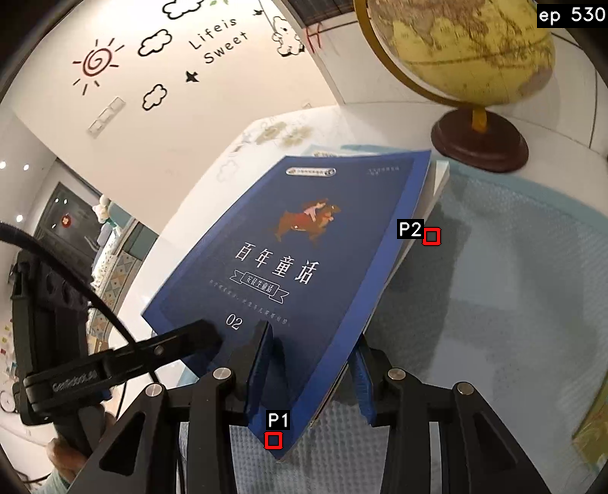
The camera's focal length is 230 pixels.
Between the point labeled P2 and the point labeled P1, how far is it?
approximately 18.7 centimeters
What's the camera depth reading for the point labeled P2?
approximately 17.8 centimeters
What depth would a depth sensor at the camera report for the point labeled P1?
approximately 9.1 centimeters
